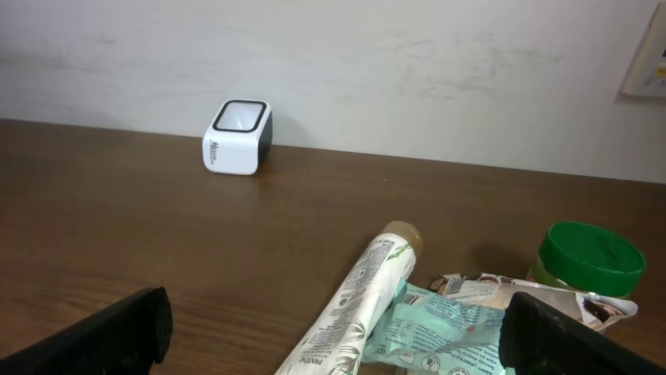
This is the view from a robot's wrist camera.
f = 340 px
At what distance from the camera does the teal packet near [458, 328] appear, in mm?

218

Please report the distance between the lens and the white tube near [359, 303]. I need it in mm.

256

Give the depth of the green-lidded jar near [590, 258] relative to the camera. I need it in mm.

252

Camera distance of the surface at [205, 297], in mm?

315

